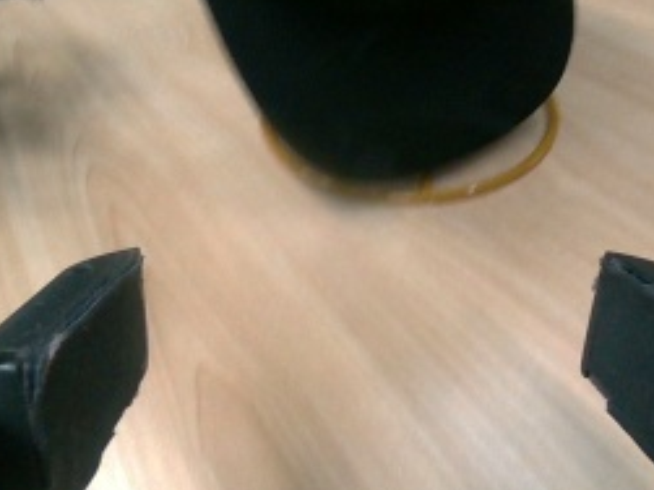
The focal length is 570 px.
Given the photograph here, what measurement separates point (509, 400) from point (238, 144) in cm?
18.7

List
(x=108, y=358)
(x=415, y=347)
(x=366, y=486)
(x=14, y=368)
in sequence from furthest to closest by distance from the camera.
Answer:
(x=415, y=347)
(x=366, y=486)
(x=108, y=358)
(x=14, y=368)

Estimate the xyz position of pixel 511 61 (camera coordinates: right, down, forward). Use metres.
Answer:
(0.087, -0.086, 0.270)

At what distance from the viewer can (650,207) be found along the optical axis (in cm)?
25.2

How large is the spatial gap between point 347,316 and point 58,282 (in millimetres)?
147

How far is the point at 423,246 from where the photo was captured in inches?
9.60

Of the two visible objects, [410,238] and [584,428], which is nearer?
[584,428]

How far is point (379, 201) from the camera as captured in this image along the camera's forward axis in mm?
264

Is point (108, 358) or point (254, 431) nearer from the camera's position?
point (108, 358)

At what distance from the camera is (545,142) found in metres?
0.283

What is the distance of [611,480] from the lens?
17.3 centimetres

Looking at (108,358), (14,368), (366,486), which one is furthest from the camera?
(366,486)

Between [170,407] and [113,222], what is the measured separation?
106mm

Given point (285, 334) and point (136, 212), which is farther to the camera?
point (136, 212)

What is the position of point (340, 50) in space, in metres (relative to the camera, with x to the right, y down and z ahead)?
(0.005, -0.080, 0.237)

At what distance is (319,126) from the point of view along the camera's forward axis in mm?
240

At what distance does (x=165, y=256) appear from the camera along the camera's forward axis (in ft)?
0.812

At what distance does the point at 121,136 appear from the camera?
12.28 inches

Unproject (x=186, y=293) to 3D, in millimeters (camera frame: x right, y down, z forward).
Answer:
(-59, 20, 233)

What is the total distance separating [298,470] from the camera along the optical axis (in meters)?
0.179

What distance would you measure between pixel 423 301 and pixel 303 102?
0.095 metres

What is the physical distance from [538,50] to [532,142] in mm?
43

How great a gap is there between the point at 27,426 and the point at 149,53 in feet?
1.179
